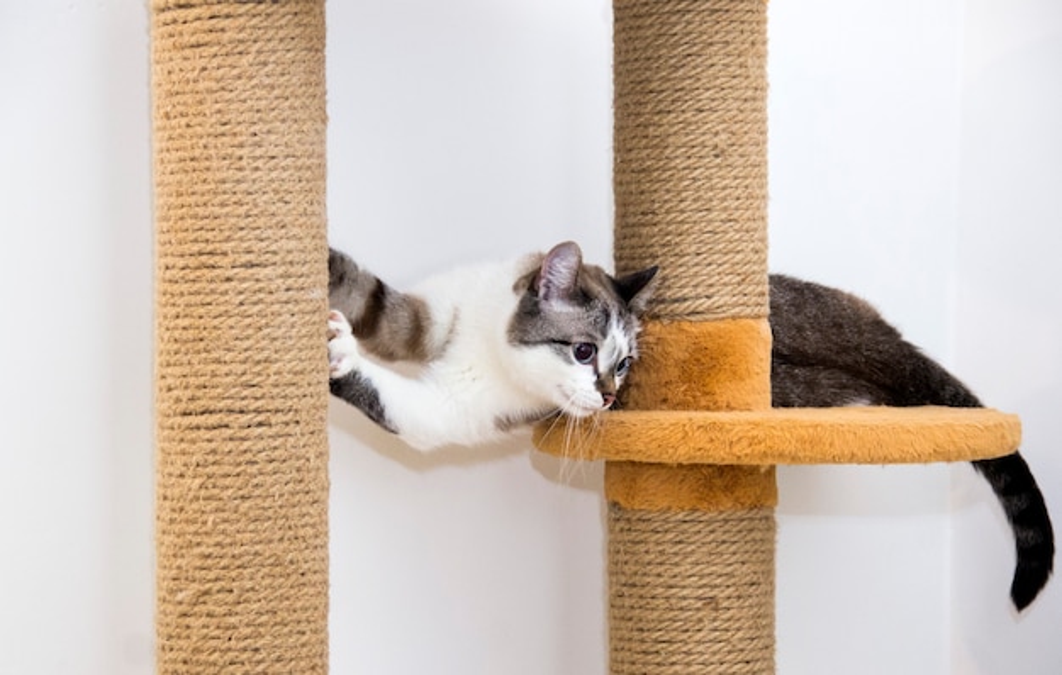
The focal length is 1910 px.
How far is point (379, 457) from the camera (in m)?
1.608
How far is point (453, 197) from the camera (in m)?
1.626
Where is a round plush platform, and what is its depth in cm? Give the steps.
Location: (786, 435)
Edges: (535, 438), (1020, 435)
Apparent size = √((1020 − 535)² + (438 − 435)²) = 485 px
True size ≈ 32.8 cm
Depth = focal length × true size / apparent size = 1910 × 32.8 / 485 = 129.2 cm
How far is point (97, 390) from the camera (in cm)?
148.7
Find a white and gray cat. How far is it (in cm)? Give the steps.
Location: (592, 350)
Edges: (333, 319), (1020, 457)
Apparent size = √((1020 − 333)² + (457 − 319)²) = 701 px
True size ≈ 53.3 cm
Depth = focal length × true size / apparent size = 1910 × 53.3 / 701 = 145.2 cm
